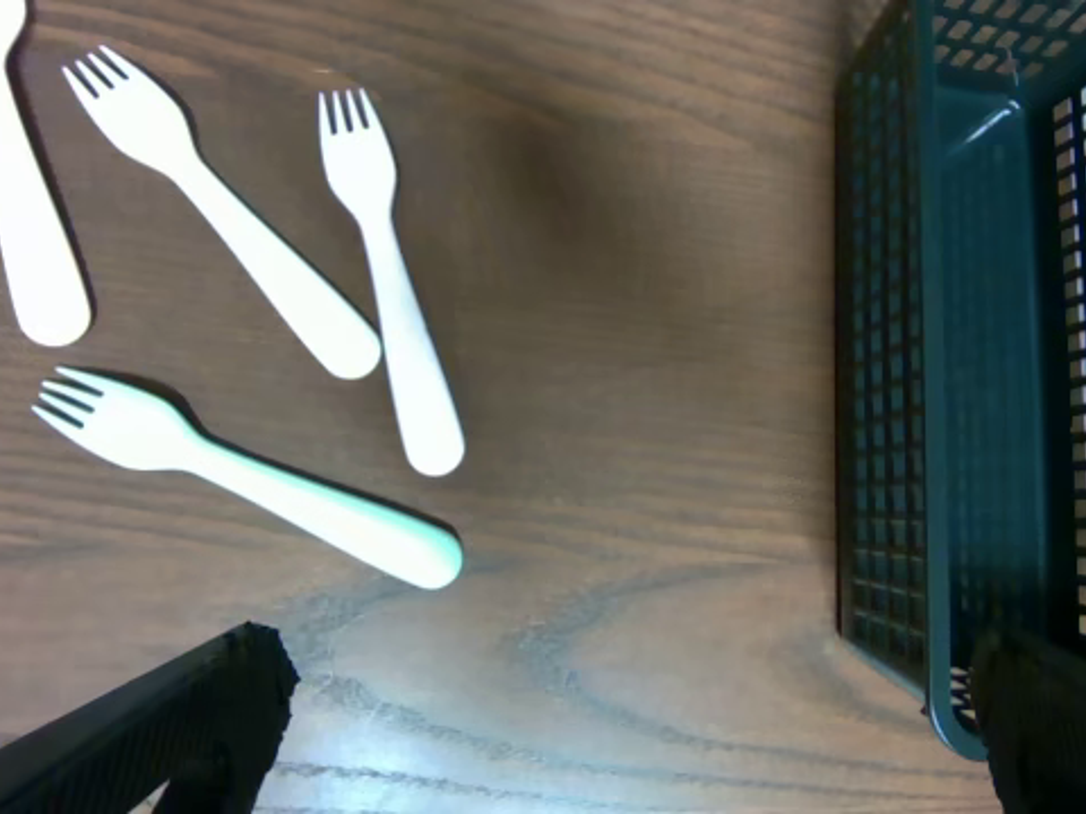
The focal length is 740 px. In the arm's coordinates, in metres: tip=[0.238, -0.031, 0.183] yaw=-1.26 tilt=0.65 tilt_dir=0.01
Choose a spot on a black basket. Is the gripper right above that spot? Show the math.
Black basket: pixel (1048, 509)
Going straight down, the gripper lands at: (510, 574)
Gap right in the picture ≈ 0.236 m
Gap up in the picture ≈ 0.026 m
Picture right, in the arm's axes = (cos(yaw), sin(yaw)) = (cos(-1.26), sin(-1.26)) = (0.306, -0.952)
Picture up, in the arm's axes = (-sin(yaw), cos(yaw)) = (0.952, 0.306)
Move = gap right × picture right + gap up × picture up = 0.236 × (0.306, -0.952) + 0.026 × (0.952, 0.306) = (0.097, -0.217) m
New position = tip + move = (0.238, -0.031) + (0.097, -0.217) = (0.335, -0.248) m
Length of the move = √(0.097² + (-0.217)²) = 0.238 m
Lined up (within 0.02 m)? 0.238 ≥ 0.02, so no
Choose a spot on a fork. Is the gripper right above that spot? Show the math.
Fork: pixel (116, 419)
Going straight down, the gripper lands at: (510, 574)
Gap right in the picture ≈ -0.138 m
Gap up in the picture ≈ 0.054 m
Picture right, in the arm's axes = (cos(yaw), sin(yaw)) = (cos(-1.26), sin(-1.26)) = (0.306, -0.952)
Picture up, in the arm's axes = (-sin(yaw), cos(yaw)) = (0.952, 0.306)
Move = gap right × picture right + gap up × picture up = -0.138 × (0.306, -0.952) + 0.054 × (0.952, 0.306) = (0.009, 0.148) m
New position = tip + move = (0.238, -0.031) + (0.009, 0.148) = (0.247, 0.117) m
Length of the move = √(0.009² + 0.148²) = 0.148 m
Lined up (within 0.02 m)? 0.148 ≥ 0.02, so no
